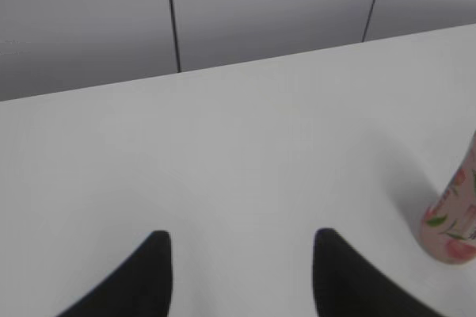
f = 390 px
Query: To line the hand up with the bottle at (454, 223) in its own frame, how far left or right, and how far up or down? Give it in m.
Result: 0.213 m right, 0.137 m down
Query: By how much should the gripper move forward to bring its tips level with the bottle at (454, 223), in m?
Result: around 0.236 m
